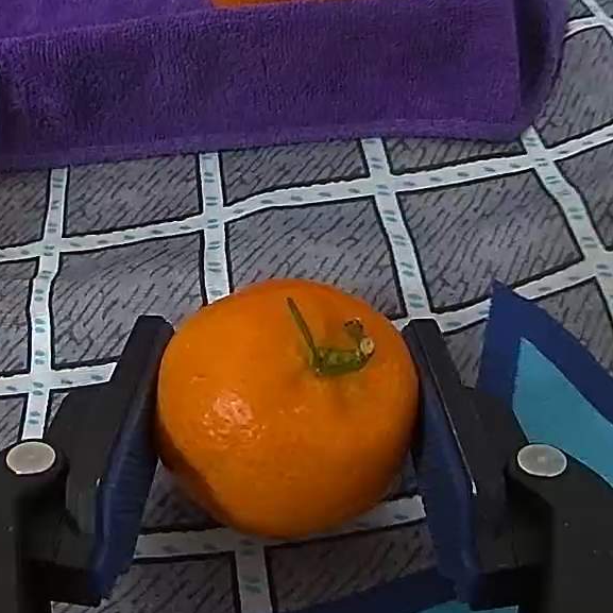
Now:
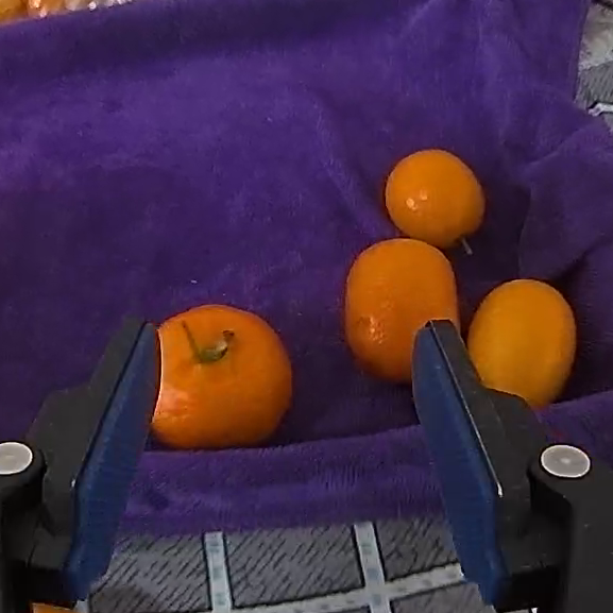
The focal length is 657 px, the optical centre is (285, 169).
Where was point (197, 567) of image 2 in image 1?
[40, 201]
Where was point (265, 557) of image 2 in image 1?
[107, 186]
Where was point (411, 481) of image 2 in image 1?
[246, 67]
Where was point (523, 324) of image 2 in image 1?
out of view
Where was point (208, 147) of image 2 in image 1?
out of view
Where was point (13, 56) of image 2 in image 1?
out of view
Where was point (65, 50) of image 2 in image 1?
out of view
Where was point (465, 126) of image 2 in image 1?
out of view
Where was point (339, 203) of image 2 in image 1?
out of view
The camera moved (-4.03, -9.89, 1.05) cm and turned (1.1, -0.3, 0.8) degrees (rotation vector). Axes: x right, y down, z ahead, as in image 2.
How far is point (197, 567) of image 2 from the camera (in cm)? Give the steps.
Same point in image 1: (40, 201)
Lens distortion: too large to triangulate
Depth by eye ~ 15.8 cm
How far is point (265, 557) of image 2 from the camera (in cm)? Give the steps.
Same point in image 1: (107, 186)
Lens distortion: too large to triangulate
Depth by eye ~ 15.9 cm
